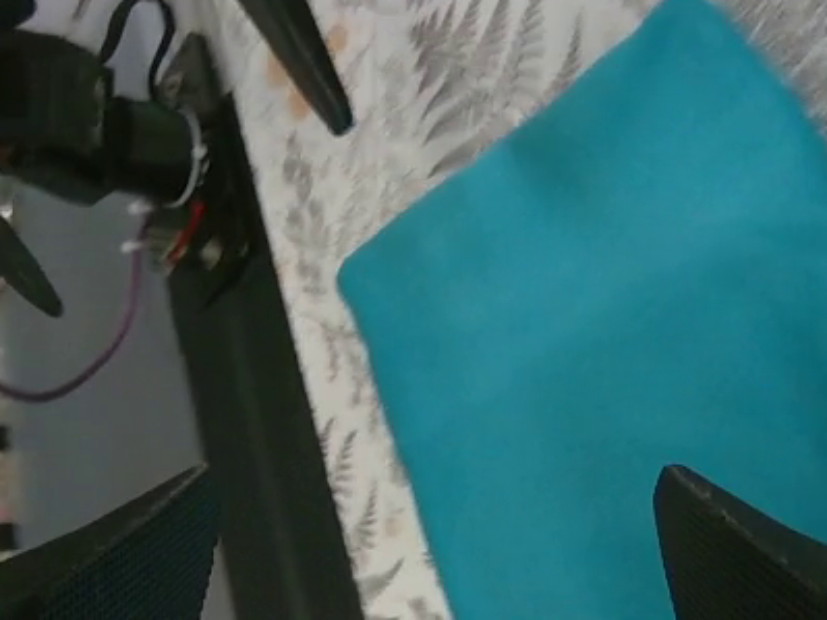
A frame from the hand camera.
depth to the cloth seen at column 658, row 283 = 27.7 cm
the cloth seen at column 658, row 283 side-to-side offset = 7.3 cm to the right
